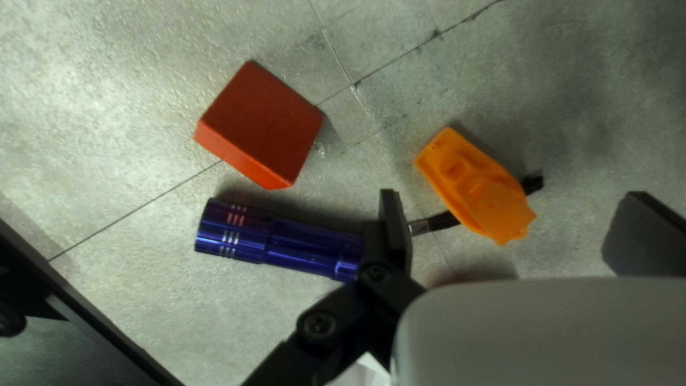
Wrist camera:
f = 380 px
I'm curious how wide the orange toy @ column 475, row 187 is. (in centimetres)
2.9 cm

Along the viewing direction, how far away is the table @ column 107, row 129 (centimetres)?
16.3 cm

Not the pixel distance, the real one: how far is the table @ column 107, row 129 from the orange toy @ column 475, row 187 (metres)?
0.156 m

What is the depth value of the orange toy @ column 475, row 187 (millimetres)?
156 mm

